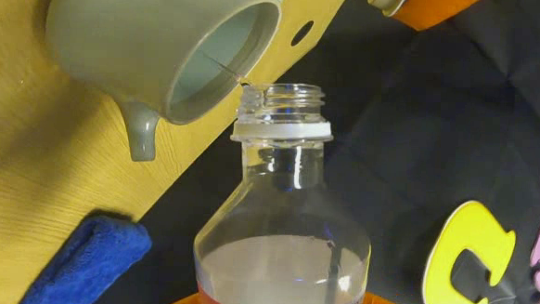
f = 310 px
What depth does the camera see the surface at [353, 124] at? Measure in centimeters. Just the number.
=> 57.4
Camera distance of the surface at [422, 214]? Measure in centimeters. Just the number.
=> 48.9
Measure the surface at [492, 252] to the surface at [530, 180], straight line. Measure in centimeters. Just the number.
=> 26.3
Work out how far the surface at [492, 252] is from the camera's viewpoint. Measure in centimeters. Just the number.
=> 49.2
